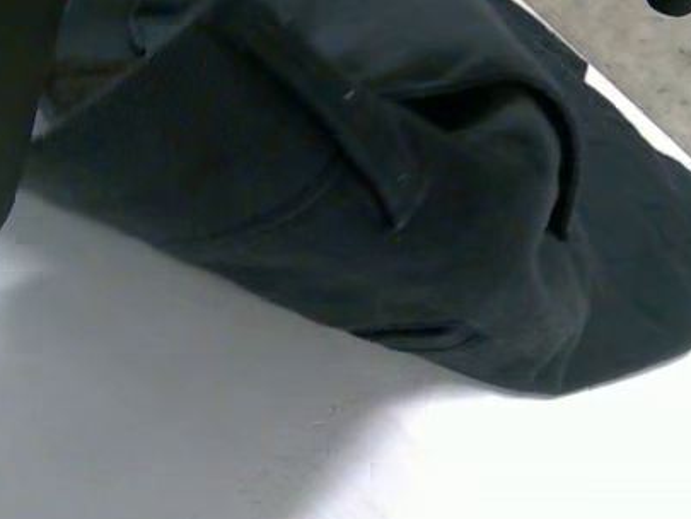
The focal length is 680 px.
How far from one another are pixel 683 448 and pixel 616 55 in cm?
43.0

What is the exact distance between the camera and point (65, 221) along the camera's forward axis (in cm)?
22.4

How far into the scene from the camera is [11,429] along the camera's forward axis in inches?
7.41

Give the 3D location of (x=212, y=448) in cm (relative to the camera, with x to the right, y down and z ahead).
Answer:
(-4.0, 5.7, 20.8)

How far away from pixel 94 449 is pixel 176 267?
0.066m

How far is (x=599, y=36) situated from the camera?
62.7cm

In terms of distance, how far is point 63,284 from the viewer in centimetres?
21.3

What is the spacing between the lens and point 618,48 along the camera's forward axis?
0.620m

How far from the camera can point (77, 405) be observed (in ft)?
0.641

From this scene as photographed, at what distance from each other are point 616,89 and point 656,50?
0.049 metres

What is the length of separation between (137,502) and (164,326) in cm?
5.4

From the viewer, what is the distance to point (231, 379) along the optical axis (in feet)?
0.731

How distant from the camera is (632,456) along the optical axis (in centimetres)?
29.5

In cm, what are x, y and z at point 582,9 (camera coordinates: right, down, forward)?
(23.0, -24.2, 62.9)

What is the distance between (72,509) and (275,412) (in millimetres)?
65

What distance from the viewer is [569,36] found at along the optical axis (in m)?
0.644

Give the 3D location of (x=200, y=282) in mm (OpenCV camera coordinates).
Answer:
(-50, 8, 236)
